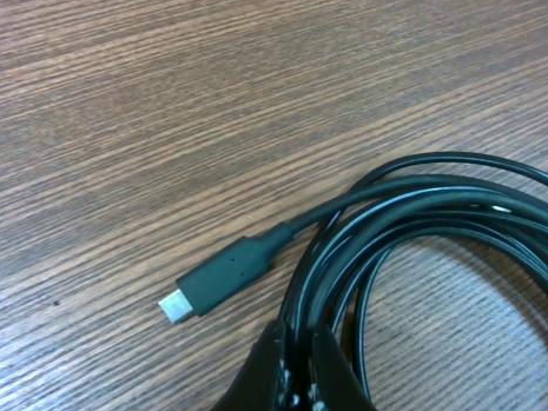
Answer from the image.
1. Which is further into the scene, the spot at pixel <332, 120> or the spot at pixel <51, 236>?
That's the spot at pixel <332, 120>.
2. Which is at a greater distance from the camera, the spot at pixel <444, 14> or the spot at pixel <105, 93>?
The spot at pixel <444, 14> is farther.
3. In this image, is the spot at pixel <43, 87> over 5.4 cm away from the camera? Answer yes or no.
yes
